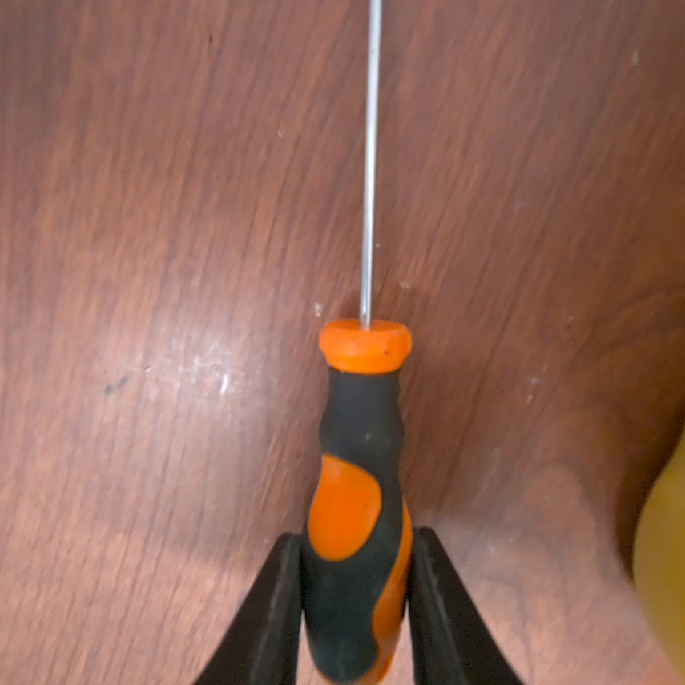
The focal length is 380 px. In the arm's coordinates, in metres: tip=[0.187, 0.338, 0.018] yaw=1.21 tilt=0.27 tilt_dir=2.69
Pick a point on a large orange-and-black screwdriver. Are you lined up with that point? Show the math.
Large orange-and-black screwdriver: pixel (355, 552)
Where the gripper would land: (361, 556)
Gap right in the picture ≈ -0.002 m
Gap up in the picture ≈ 0.015 m
Picture right, in the arm's axes = (cos(yaw), sin(yaw)) = (cos(1.21), sin(1.21)) = (0.353, 0.936)
Picture up, in the arm's axes = (-sin(yaw), cos(yaw)) = (-0.936, 0.353)
Move = gap right × picture right + gap up × picture up = -0.002 × (0.353, 0.936) + 0.015 × (-0.936, 0.353) = (-0.015, 0.003) m
Target = tip + move = (0.187, 0.338) + (-0.015, 0.003) = (0.172, 0.341) m
Distance to move = √((-0.015)² + 0.003²) = 0.015 m
Lined up (within 0.02 m)? 0.015 < 0.02, so yes
